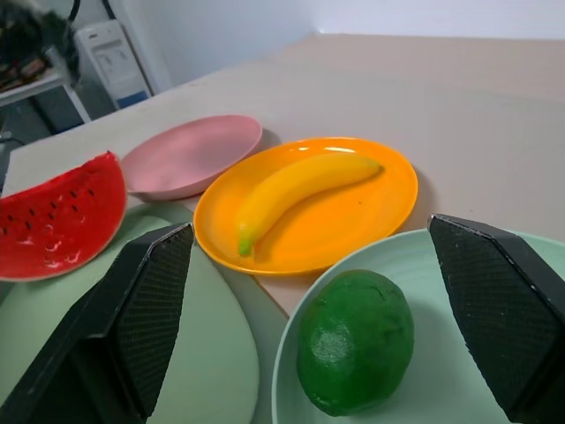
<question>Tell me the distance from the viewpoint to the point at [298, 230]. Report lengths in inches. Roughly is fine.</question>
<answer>11</answer>
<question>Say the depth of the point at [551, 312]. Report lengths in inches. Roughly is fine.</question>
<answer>2</answer>
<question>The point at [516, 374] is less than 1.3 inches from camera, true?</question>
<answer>No.</answer>
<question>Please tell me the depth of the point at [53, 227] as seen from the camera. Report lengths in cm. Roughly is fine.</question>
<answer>30</answer>
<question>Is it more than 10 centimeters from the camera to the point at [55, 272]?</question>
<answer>Yes.</answer>
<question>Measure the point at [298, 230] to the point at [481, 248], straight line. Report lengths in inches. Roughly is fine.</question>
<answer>9</answer>
